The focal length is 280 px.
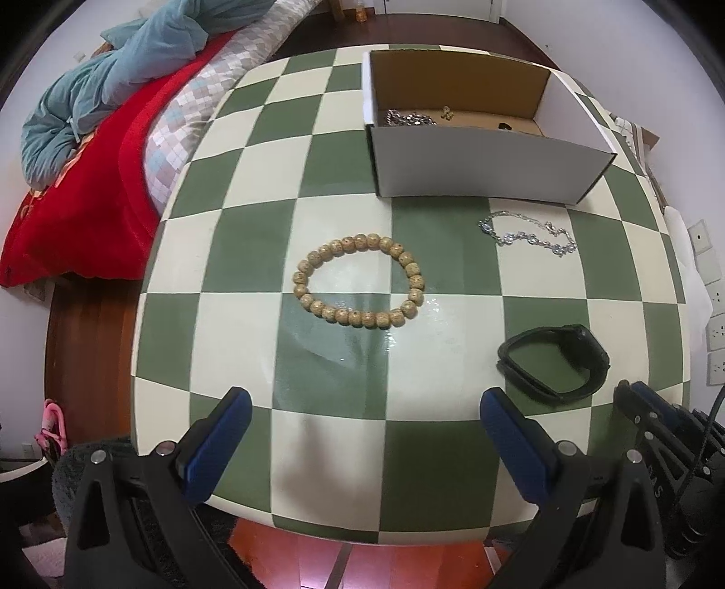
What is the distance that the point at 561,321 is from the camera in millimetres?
162

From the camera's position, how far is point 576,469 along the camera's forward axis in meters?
0.052

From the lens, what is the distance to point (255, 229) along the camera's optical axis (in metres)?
0.207

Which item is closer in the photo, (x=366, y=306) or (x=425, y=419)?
(x=425, y=419)

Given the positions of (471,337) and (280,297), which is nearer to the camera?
(471,337)

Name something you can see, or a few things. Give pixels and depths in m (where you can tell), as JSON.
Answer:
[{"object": "red blanket", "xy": [91, 213]}, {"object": "black watch", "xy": [555, 363], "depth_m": 0.156}, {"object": "white cardboard box", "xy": [490, 168], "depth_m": 0.158}, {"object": "silver chain bracelet", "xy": [528, 234]}, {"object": "wooden bead bracelet", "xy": [360, 281]}]

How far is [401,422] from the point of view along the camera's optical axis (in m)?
0.161

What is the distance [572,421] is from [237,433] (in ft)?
0.672

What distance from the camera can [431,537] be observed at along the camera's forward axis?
13.6 cm

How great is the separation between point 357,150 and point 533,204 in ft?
0.512

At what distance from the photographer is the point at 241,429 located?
0.094 metres

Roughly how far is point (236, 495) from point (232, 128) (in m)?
0.371

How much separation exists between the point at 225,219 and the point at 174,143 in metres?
0.207

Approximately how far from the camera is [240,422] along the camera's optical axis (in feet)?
0.307

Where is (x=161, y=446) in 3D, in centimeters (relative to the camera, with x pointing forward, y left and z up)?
(6.1, 6.4, -4.3)

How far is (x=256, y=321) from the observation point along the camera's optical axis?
18.7cm

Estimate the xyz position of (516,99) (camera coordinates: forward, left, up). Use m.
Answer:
(0.187, -0.151, 0.207)

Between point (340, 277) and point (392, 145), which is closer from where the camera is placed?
point (392, 145)
